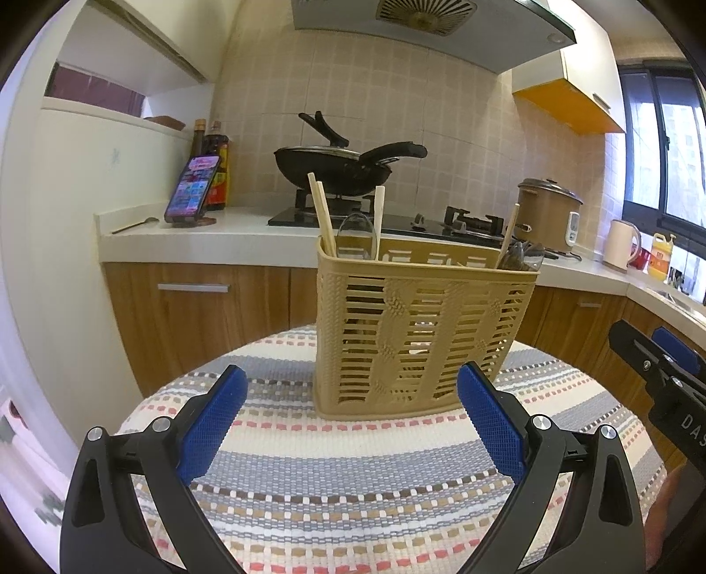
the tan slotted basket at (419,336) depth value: 19.5 cm.
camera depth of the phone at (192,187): 42.6 cm.
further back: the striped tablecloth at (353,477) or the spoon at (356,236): The spoon.
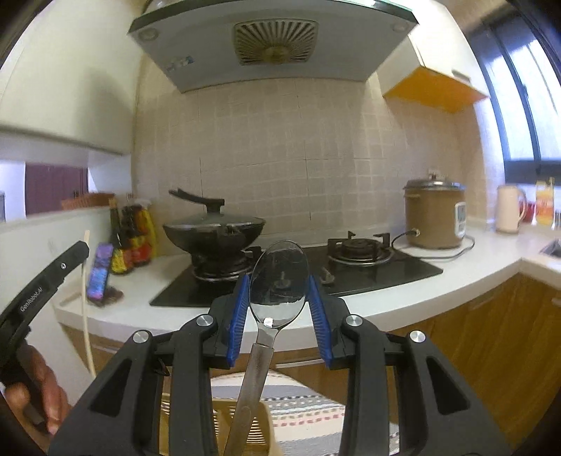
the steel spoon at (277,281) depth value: 11.7 cm.
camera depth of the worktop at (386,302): 36.0 cm.
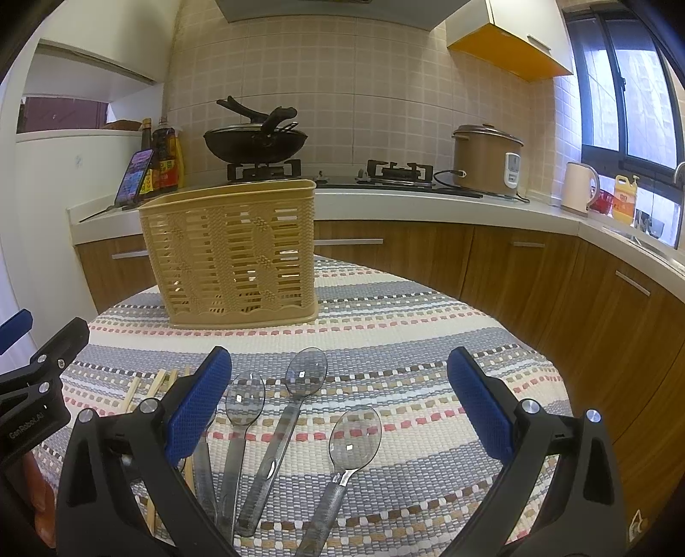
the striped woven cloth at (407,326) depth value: 28.1 cm.
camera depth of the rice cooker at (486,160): 71.3 cm.
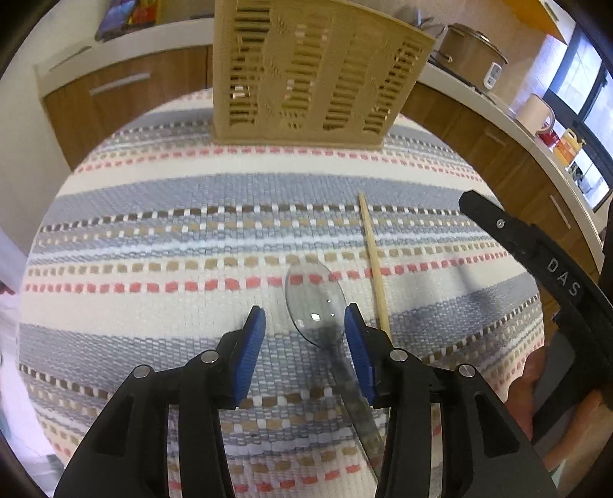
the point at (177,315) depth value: 11.8 cm.
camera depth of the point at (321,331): 13.2 cm.
